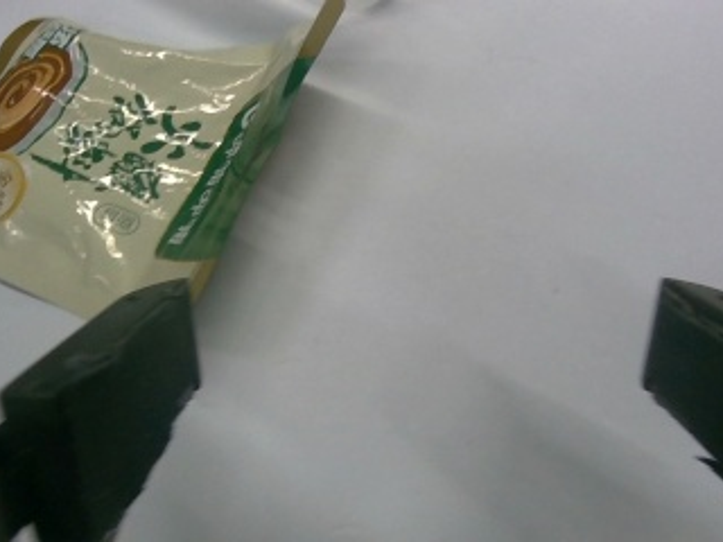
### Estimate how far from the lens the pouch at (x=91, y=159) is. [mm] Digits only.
190

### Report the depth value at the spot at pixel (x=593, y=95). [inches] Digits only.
7.3

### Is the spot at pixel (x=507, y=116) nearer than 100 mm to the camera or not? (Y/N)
N

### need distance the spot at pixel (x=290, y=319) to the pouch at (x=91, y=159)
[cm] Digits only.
10.4

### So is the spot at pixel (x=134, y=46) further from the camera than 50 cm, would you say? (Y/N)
N

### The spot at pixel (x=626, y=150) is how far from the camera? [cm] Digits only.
17.1

